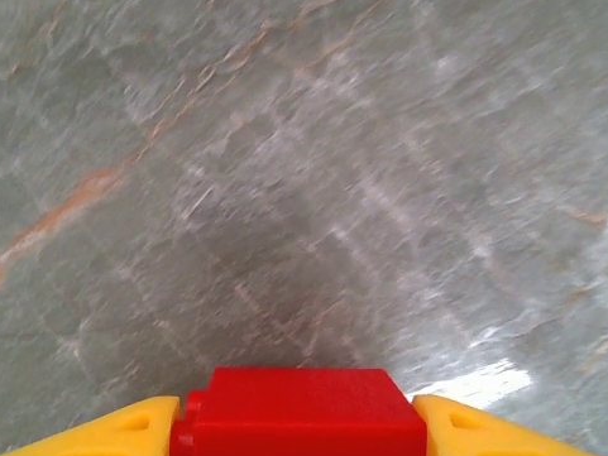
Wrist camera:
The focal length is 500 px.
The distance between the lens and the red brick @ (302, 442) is 7 cm.
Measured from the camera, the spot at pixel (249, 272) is 12 cm away.
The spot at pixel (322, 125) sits 12 cm from the camera.
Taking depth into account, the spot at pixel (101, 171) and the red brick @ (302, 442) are 8 cm apart.
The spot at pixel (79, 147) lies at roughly 11 cm from the camera.
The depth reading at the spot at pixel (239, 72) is 12 cm.
